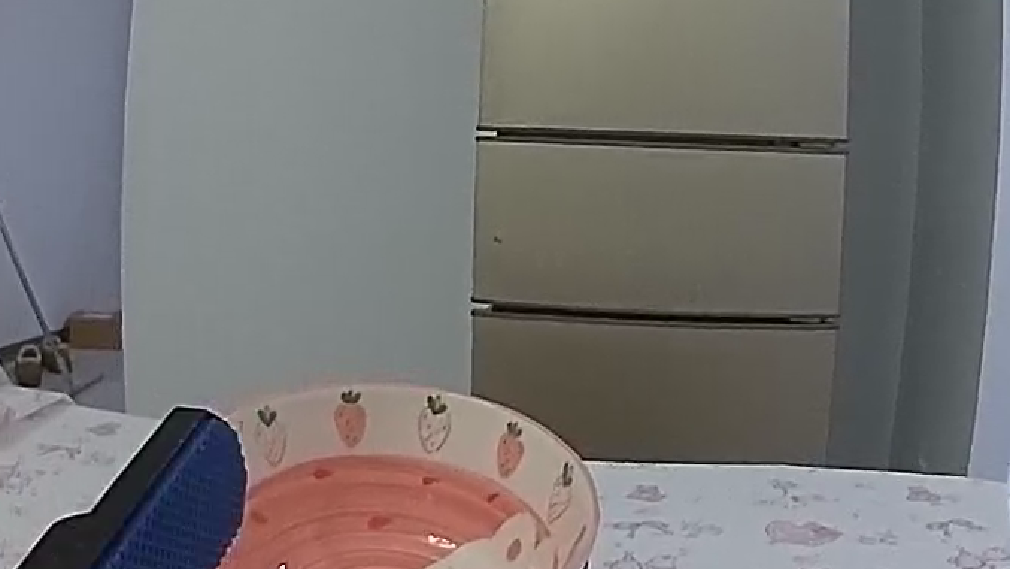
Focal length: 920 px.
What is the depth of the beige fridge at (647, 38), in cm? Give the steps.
Actual span ≈ 50.6 cm
Endpoints: (485, 34), (846, 45)
Span in pixels = sqrt((846 - 485)^2 + (45 - 34)^2) = 361 px
Depth = focal length * actual span / span in pixels = 920 * 50.6 / 361 = 129.0 cm
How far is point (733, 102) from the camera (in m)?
1.256
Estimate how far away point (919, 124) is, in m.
1.739
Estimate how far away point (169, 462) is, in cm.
8.7
